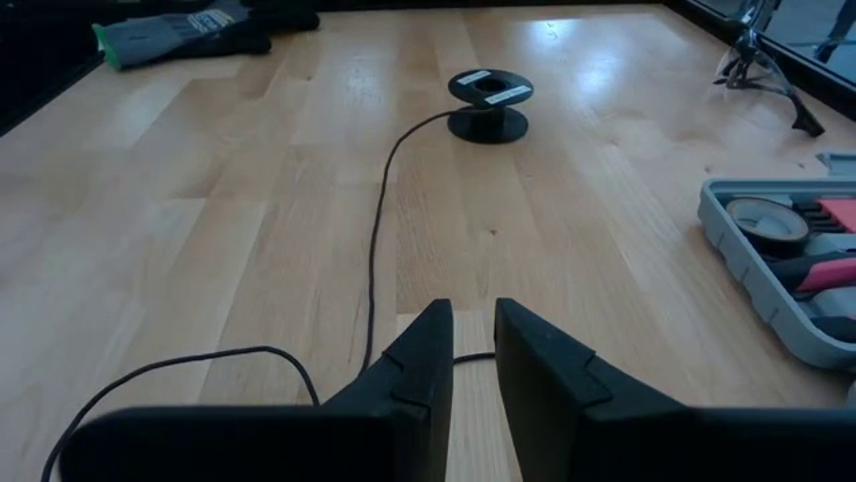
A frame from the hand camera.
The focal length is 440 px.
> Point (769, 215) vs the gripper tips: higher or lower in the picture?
Higher
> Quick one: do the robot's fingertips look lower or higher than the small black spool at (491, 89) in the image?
Lower
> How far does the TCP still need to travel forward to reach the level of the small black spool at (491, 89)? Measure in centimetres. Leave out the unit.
27.8
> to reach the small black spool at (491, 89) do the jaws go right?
Yes
